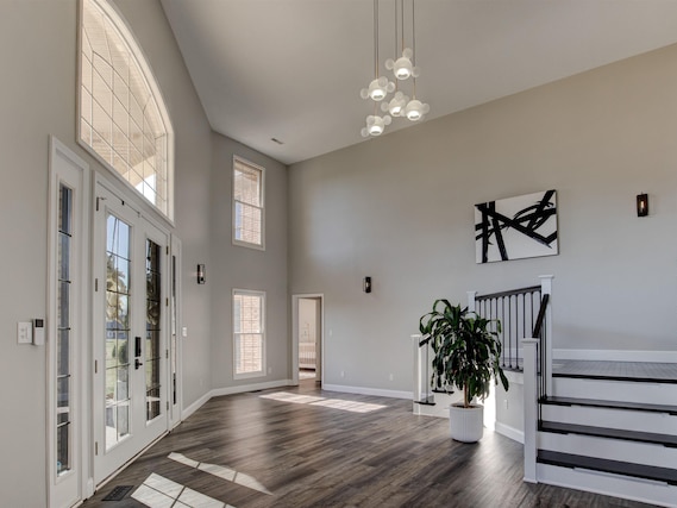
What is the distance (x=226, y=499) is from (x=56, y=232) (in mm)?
2153

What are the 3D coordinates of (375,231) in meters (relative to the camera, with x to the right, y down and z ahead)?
(0.67, -0.41, 8.59)

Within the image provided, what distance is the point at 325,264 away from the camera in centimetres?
934

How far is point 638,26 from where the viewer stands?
5423mm

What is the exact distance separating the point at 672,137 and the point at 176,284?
20.9 ft

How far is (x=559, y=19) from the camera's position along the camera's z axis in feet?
17.3

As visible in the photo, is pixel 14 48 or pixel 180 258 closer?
pixel 14 48

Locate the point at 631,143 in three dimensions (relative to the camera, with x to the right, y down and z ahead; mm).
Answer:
(3682, -1392, 5968)

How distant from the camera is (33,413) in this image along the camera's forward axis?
2.64 metres

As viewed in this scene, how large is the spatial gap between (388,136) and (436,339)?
4.47 meters

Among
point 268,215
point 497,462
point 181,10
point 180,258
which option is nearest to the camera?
point 497,462

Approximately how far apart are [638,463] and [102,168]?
459 cm

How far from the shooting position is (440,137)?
7.85 metres

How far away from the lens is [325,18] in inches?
208

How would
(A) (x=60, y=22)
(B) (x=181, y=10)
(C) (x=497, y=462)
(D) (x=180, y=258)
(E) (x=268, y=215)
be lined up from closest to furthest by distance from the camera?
(A) (x=60, y=22) → (C) (x=497, y=462) → (B) (x=181, y=10) → (D) (x=180, y=258) → (E) (x=268, y=215)

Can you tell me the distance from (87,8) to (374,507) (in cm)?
424

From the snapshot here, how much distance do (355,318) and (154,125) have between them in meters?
4.83

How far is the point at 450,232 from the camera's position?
24.9 ft

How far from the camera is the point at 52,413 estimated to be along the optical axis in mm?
2841

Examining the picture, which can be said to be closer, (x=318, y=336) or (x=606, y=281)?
(x=606, y=281)

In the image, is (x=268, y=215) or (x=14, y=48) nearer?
(x=14, y=48)

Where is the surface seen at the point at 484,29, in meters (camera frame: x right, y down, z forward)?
(1.67, -2.57, 5.43)

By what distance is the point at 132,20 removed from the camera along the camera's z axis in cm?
435
